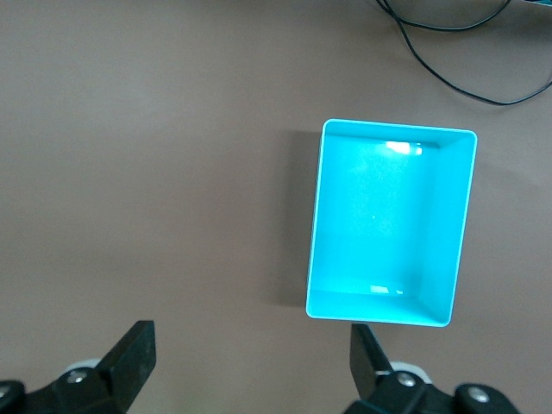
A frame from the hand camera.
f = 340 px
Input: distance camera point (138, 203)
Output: Along the camera's viewing axis, point (138, 203) is 62.7 cm out.
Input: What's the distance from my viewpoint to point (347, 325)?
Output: The camera sees point (347, 325) at a depth of 65.5 cm.
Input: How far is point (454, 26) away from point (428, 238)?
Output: The distance separating point (454, 26) and point (428, 238) is roughly 38.5 cm.
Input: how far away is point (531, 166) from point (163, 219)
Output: The real-world distance between point (163, 219) and point (531, 166) is approximately 69.8 cm.
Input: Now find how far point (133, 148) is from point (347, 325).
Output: distance from point (347, 325) to point (133, 148) is roughly 53.0 cm
